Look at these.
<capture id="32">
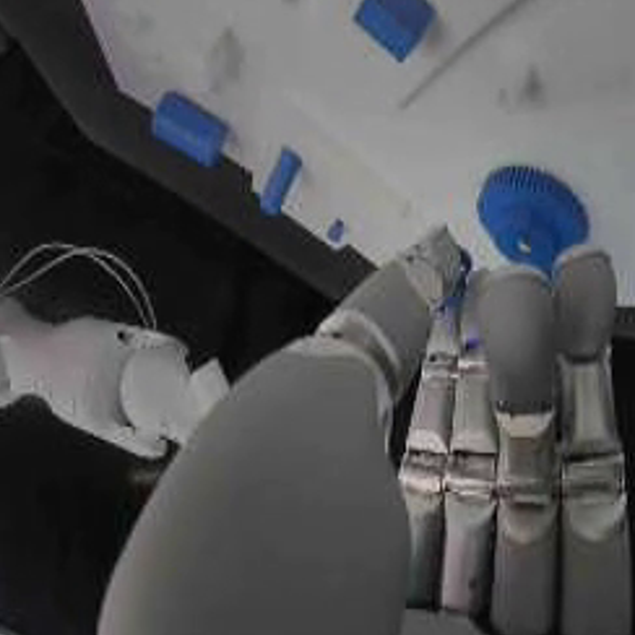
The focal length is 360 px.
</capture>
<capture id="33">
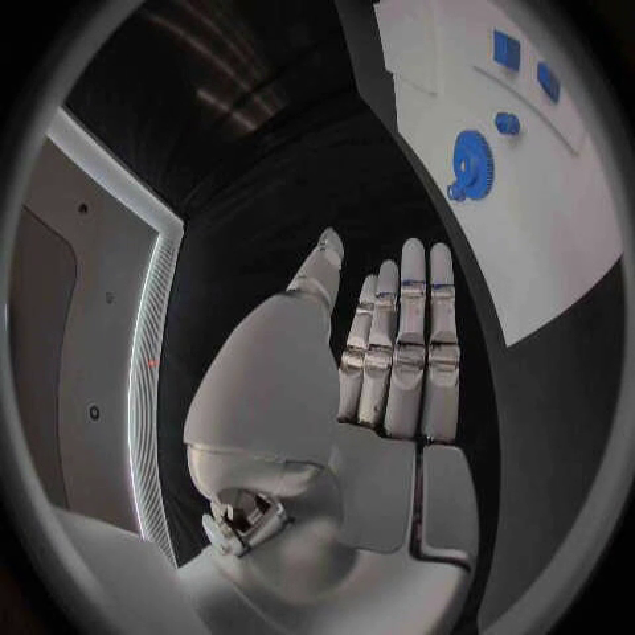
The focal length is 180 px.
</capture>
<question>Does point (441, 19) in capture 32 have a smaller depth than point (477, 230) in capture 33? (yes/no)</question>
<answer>yes</answer>
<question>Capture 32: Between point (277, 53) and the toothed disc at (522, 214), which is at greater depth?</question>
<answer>point (277, 53)</answer>
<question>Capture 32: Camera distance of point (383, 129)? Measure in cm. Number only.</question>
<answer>18.9</answer>
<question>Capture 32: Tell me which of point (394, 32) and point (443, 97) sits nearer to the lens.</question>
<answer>point (394, 32)</answer>
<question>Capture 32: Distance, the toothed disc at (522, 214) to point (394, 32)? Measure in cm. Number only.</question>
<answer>9.1</answer>
